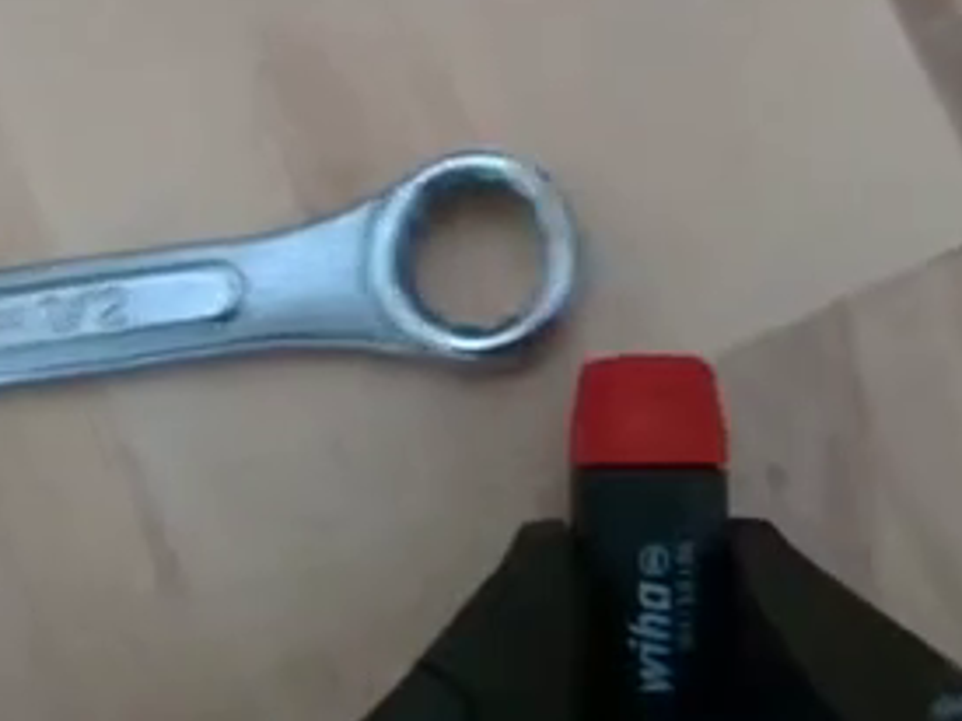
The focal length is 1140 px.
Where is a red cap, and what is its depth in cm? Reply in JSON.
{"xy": [648, 397], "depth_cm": 9.3}
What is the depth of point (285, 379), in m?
0.096
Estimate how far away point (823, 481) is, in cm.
9.9
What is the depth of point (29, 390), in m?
0.094
